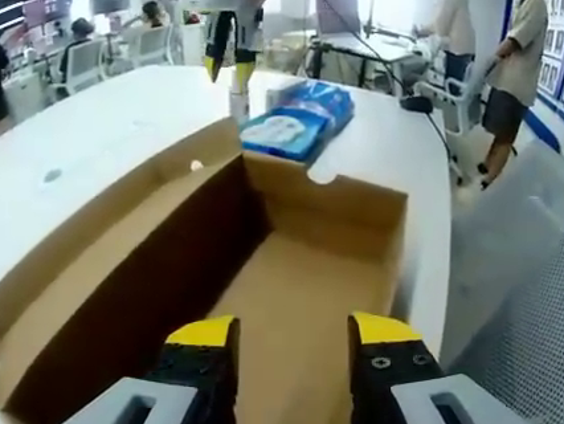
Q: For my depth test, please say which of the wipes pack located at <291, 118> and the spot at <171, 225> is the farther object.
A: The wipes pack located at <291, 118>.
